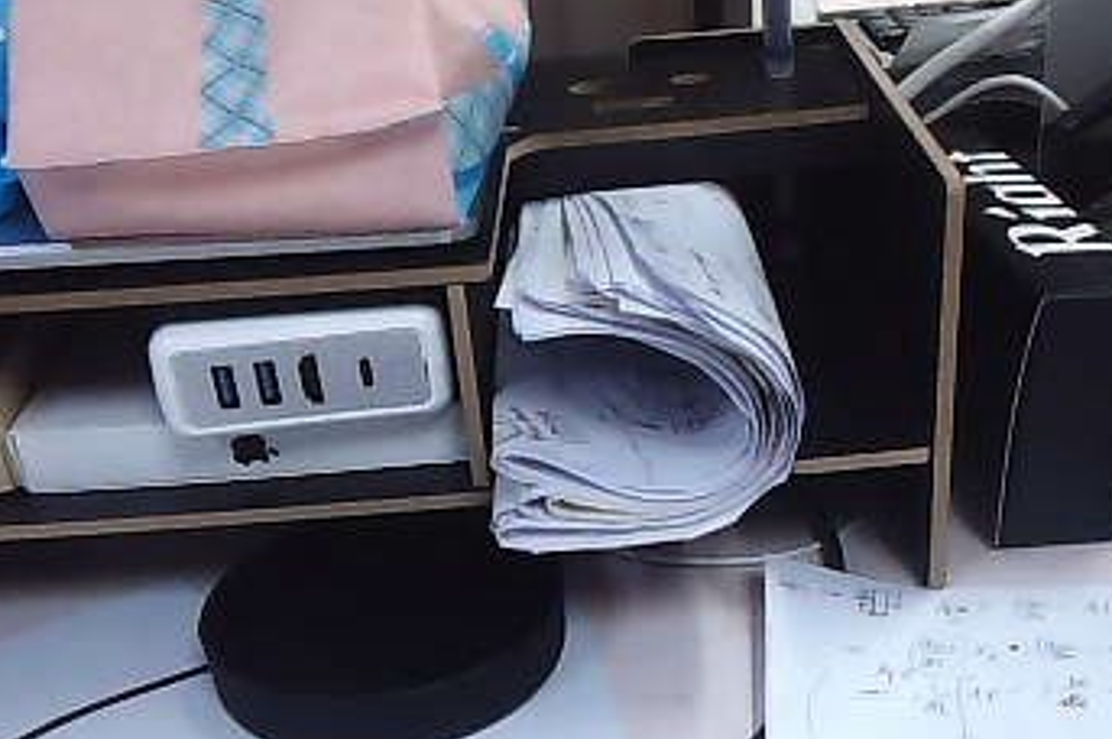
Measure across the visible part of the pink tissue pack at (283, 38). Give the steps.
Real span ≈ 13.9 cm
Endpoints: (11, 38), (526, 38)
Span in the image = 526 - 11 = 515 px
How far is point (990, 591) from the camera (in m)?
0.420
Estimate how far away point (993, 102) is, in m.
0.606
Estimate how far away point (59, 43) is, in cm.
35.3
